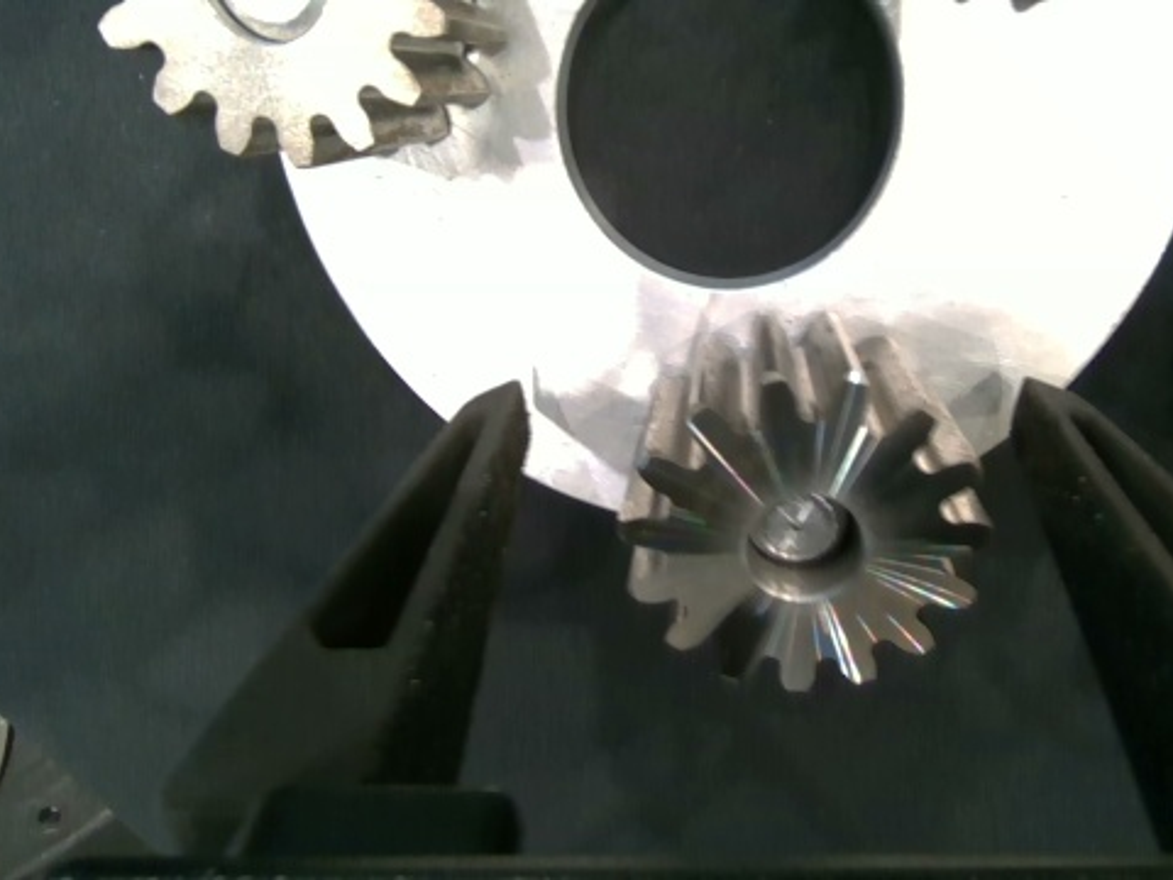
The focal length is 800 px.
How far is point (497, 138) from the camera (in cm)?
11.7
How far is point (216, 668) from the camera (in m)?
0.171
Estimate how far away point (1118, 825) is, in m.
0.176
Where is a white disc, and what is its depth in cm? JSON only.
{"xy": [998, 255], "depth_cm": 12.1}
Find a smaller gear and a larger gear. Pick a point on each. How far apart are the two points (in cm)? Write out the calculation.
Smaller gear: at (802, 514), depth ≈ 11.1 cm
Larger gear: at (331, 77), depth ≈ 9.4 cm
Difference in the image plane ≈ 7.9 cm
Depth difference = 11.1 - 9.4 = 1.7 cm
Distance = √(difference in the image plane² + depth difference²) = √(7.9² + 1.7²) = 8.1 cm
